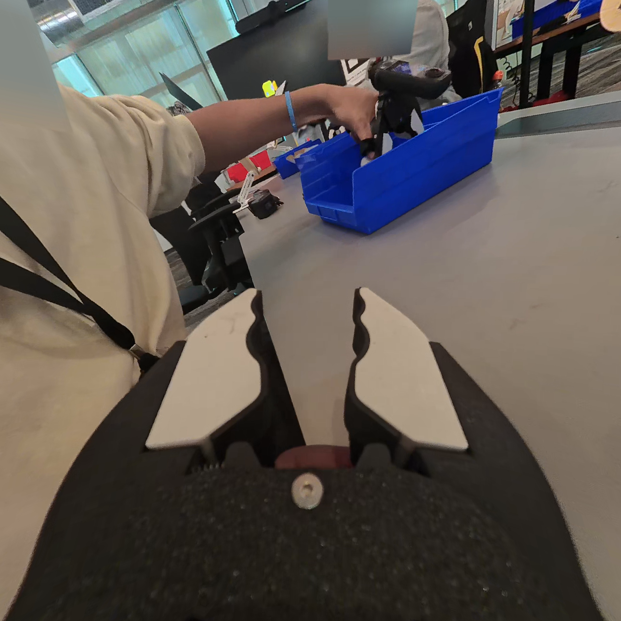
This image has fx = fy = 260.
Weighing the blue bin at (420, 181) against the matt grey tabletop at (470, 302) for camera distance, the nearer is the matt grey tabletop.
